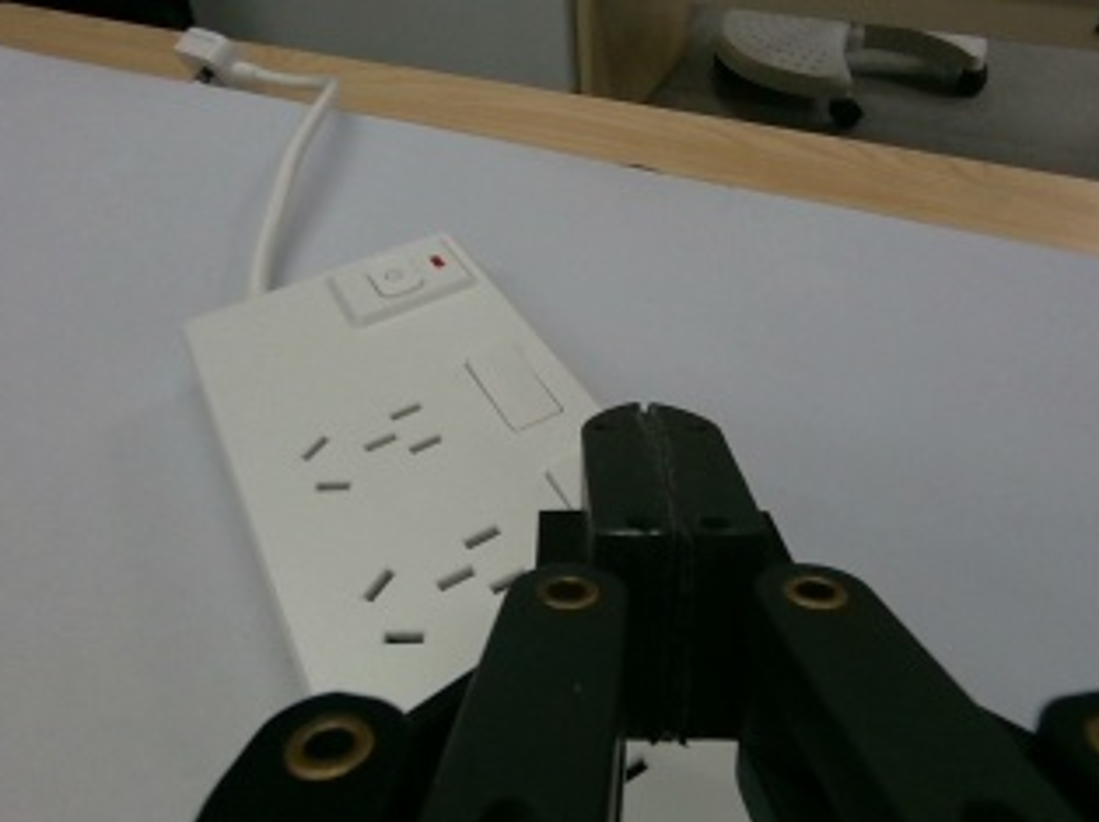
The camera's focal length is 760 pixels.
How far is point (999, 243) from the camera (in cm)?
26.9
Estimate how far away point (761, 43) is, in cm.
162.8
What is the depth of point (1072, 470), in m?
0.20
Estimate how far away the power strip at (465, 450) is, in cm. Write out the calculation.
Physical size ≈ 8.5 cm
Edges: (250, 526), (597, 405)
Size in pixels = √((597 − 250)² + (526 − 405)²) = 367 px
Distance from the camera = focal length × physical size ÷ size in pixels = 760 × 8.5 ÷ 367 = 17.6 cm
